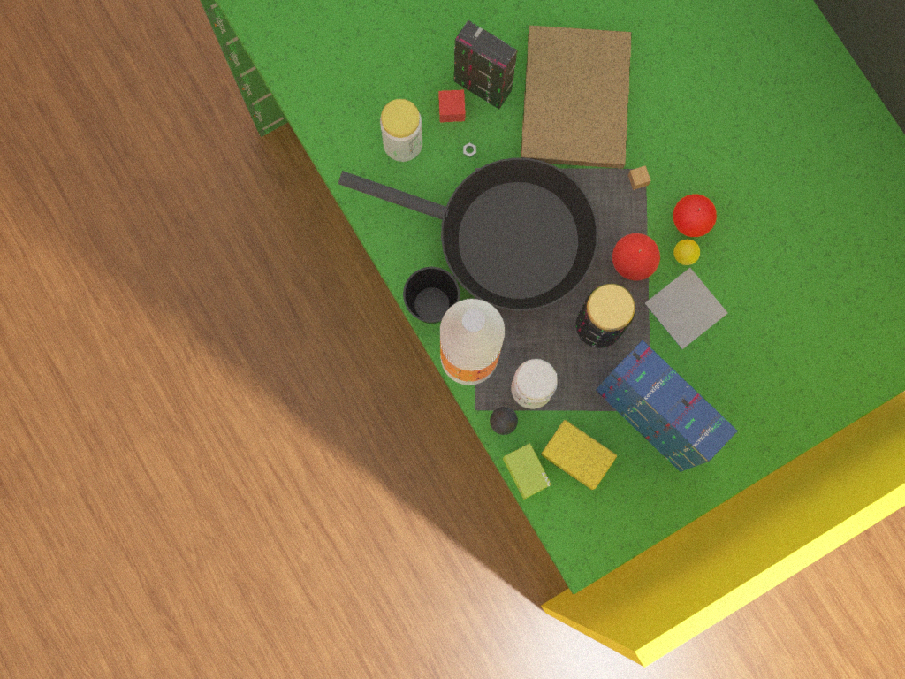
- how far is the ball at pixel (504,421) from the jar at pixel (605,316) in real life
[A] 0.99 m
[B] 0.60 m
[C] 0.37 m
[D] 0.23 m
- D
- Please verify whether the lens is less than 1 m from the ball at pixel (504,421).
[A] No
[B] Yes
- A
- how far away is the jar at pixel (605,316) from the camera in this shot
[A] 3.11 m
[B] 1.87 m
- B
